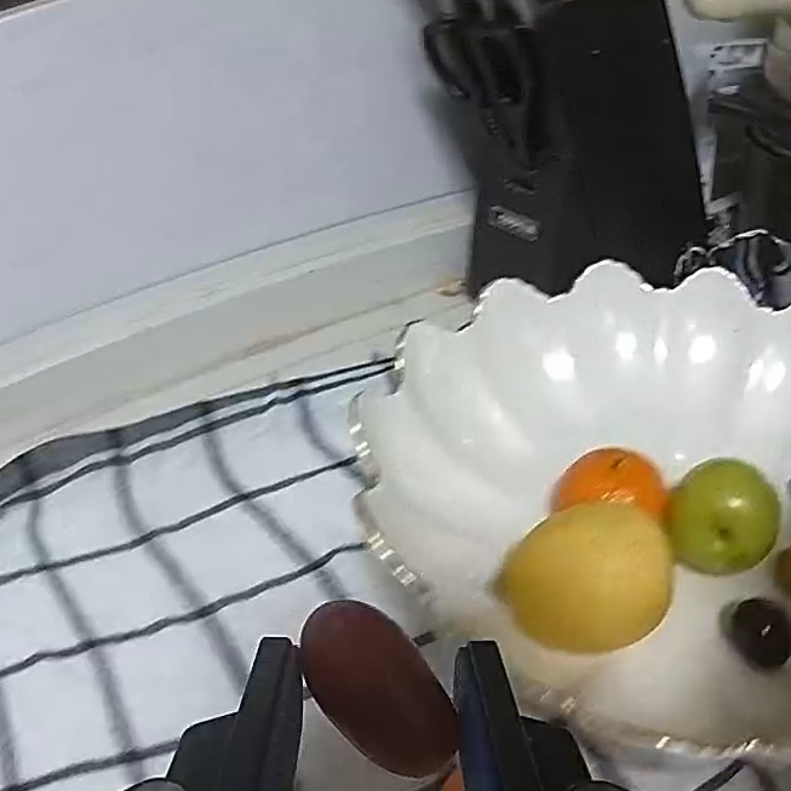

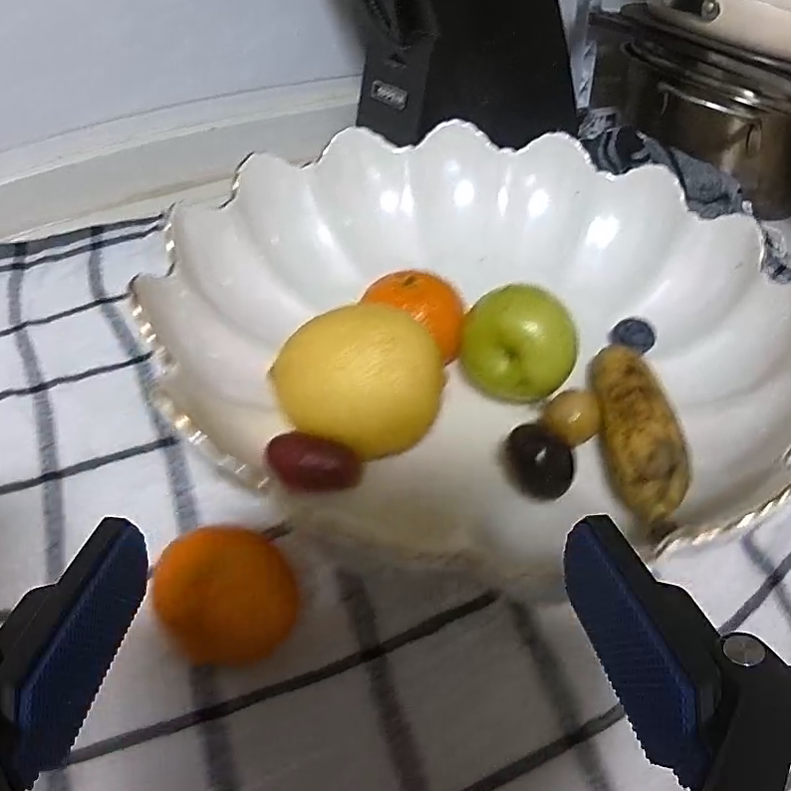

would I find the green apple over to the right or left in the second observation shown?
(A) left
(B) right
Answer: (B)
